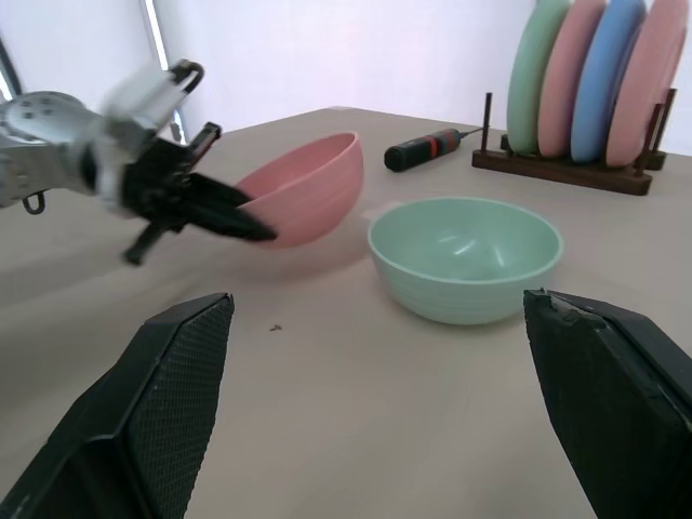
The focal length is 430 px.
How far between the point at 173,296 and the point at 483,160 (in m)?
0.425

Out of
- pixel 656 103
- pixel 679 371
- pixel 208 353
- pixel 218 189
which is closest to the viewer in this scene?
pixel 679 371

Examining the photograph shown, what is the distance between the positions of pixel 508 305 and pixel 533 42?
1.171 feet

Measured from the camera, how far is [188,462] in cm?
7.3

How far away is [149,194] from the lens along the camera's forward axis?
29.5 cm

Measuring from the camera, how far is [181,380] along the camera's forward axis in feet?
0.233

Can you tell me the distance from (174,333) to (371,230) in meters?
0.229

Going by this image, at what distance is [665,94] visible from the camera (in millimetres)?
441

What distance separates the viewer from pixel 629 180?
469mm

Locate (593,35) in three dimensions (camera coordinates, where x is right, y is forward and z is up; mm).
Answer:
(267, 445, 238)

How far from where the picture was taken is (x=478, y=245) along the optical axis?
35.1 cm

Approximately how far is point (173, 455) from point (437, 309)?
0.706 feet

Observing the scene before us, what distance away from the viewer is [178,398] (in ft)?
0.229

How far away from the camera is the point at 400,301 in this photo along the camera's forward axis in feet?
0.938

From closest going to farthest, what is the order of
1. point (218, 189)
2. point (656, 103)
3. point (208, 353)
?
point (208, 353), point (218, 189), point (656, 103)

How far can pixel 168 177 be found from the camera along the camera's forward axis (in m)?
0.301

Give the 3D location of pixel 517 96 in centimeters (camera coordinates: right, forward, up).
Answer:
(20.5, 49.0, 19.0)

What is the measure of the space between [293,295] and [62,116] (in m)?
0.210

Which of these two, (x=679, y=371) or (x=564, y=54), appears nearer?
(x=679, y=371)

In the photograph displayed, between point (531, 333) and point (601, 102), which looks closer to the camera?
point (531, 333)

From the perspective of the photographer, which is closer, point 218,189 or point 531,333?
point 531,333

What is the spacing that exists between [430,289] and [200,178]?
0.196 metres

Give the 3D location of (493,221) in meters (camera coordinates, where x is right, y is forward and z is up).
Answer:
(0.123, 0.341, 0.031)
